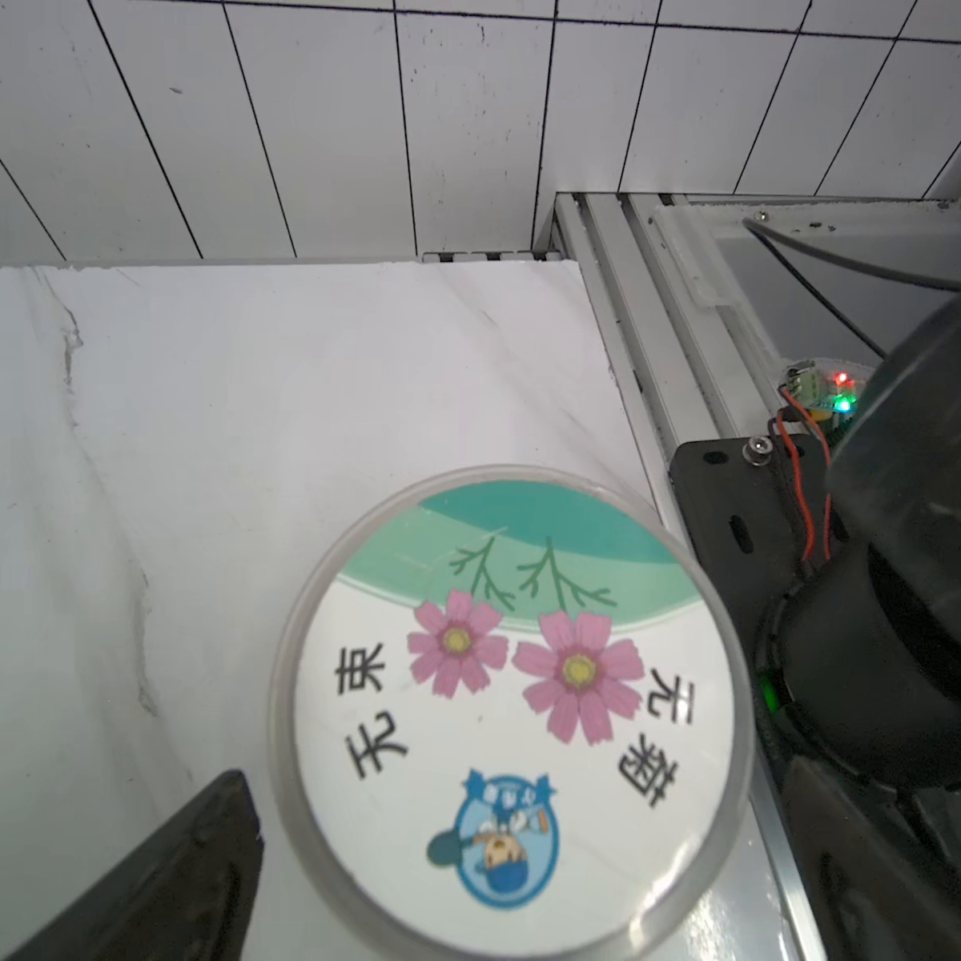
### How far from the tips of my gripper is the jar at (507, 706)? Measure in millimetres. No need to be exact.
18 mm

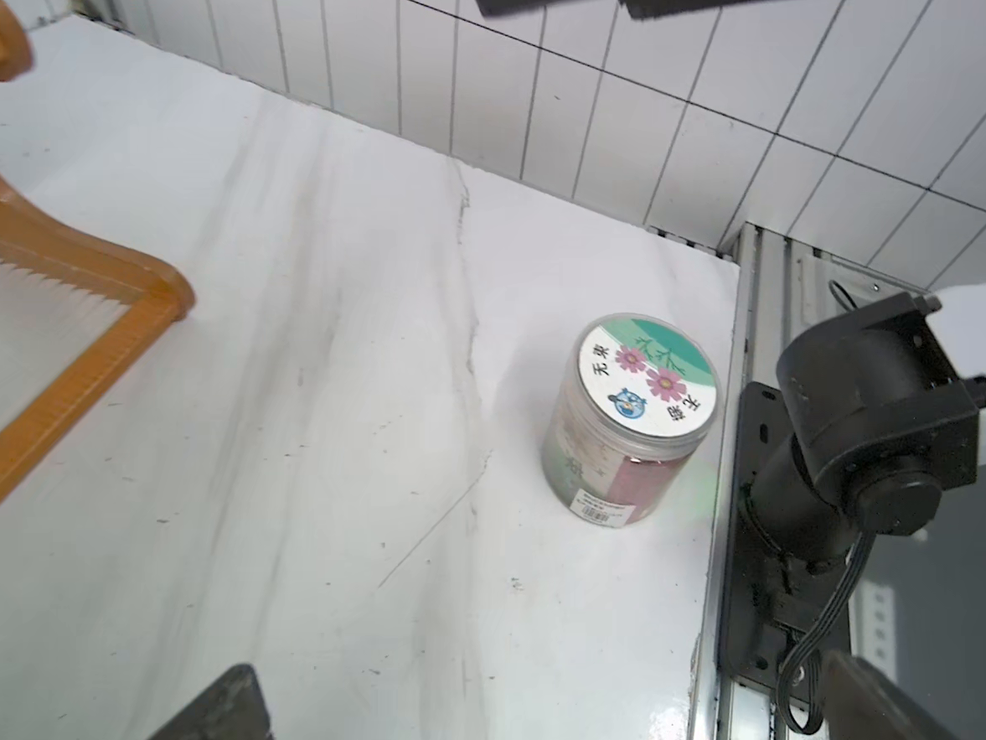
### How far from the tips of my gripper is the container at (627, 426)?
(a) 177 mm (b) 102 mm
a

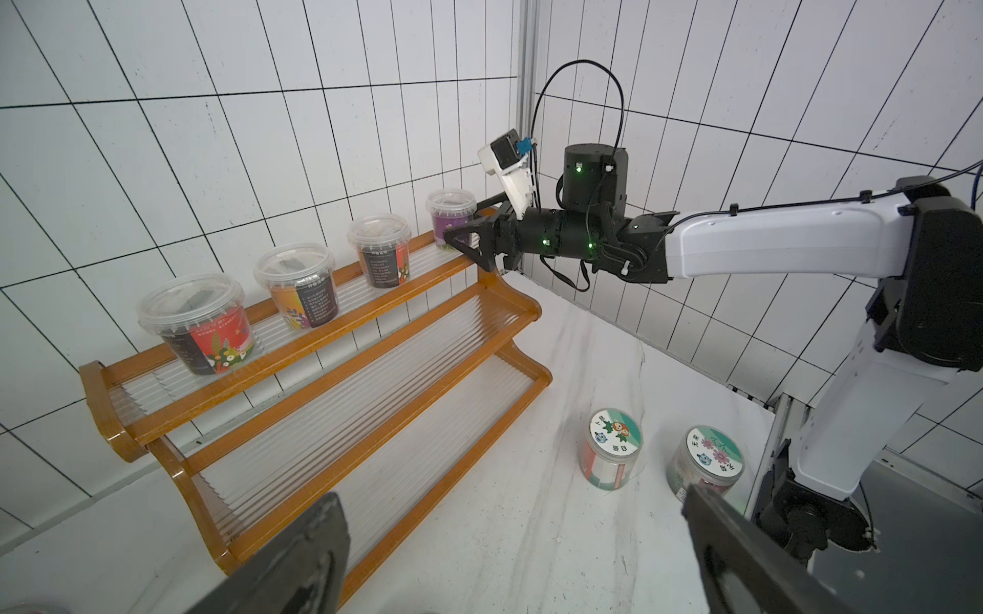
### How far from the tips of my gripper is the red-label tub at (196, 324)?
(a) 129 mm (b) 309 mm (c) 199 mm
b

